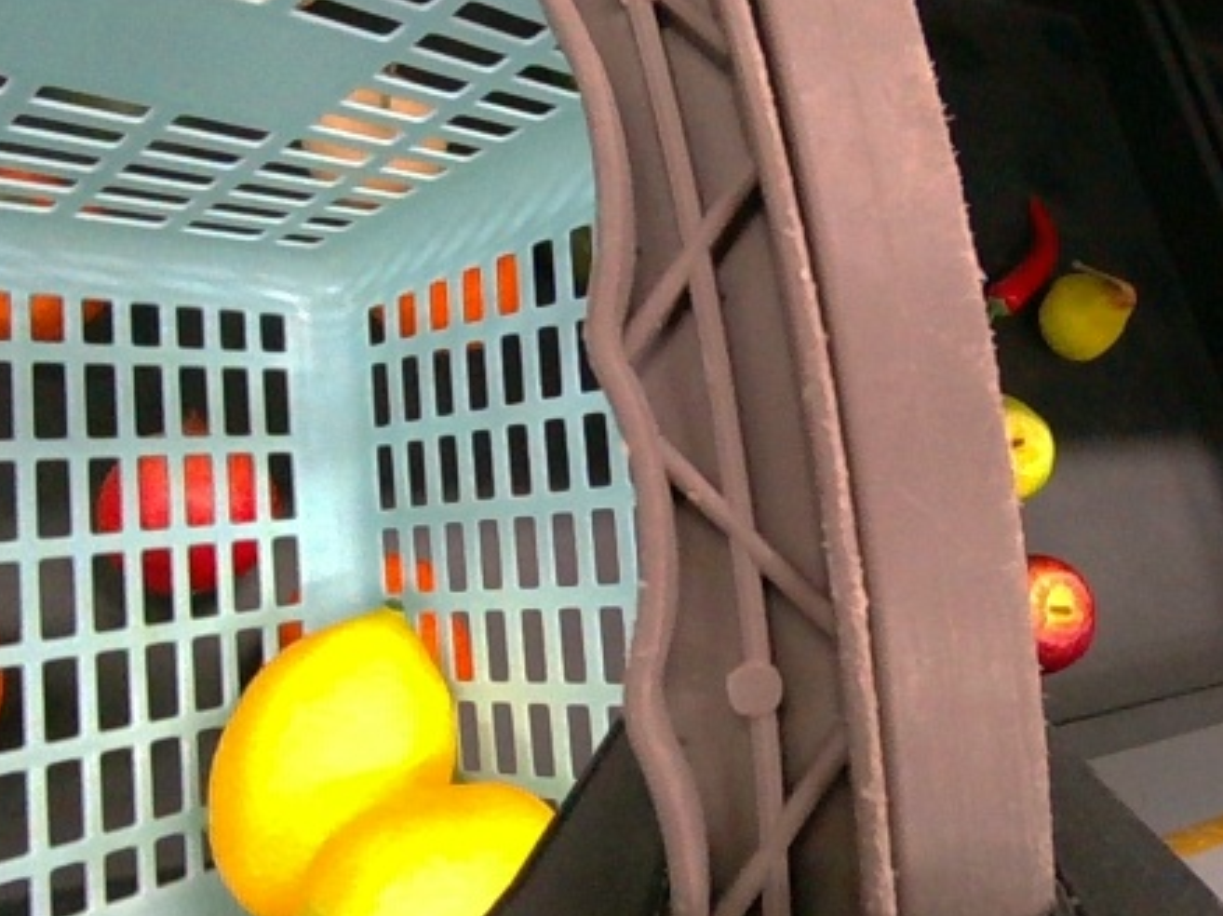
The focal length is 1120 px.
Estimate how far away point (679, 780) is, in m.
0.07
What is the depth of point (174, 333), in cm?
32.8
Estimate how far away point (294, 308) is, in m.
0.35
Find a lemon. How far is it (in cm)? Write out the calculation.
Location: (339, 724)
Edge pixels: (252, 682), (365, 809)
Size in the image = √((365 − 252)² + (809 − 682)²) = 170 px
Real size ≈ 4.6 cm
Distance from the camera = focal length × real size ÷ size in the image = 1120 × 4.6 ÷ 170 = 30.3 cm
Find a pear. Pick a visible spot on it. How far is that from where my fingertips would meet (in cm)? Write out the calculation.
Where the fingertips would meet: at (811, 642), depth ≈ 10.2 cm
Pear: at (1084, 314), depth ≈ 91.3 cm
Ahead = object depth − fingertip depth = 91.3 − 10.2 = 81.1 cm
Right of the fingertips ≈ 29.6 cm
Down from the fingertips ≈ -9.8 cm
Distance = √(ahead² + right² + down²) = √(81.1² + 29.6² + (-9.8)²) = 86.9 cm
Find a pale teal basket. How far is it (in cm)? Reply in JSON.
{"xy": [288, 180], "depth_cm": 29.0}
